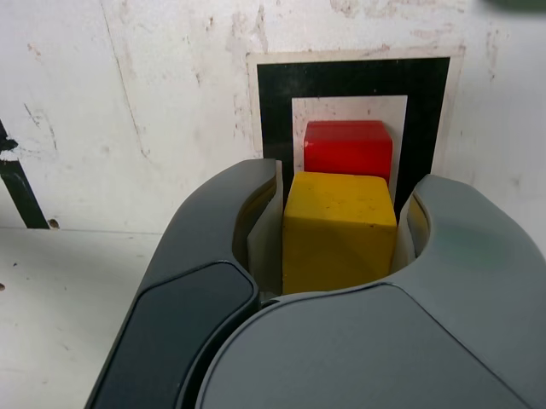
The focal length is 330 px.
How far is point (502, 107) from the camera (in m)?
0.168
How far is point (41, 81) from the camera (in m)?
0.197
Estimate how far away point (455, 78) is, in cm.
16.5
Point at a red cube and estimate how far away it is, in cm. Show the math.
Pixel: (348, 146)
Edge pixels: (304, 139), (393, 154)
Apparent size = sqrt((393 - 304)^2 + (154 - 139)^2) = 90 px
Physical size ≈ 4.0 cm
Distance from the camera = focal length * physical size / apparent size = 330 * 4.0 / 90 = 14.7 cm
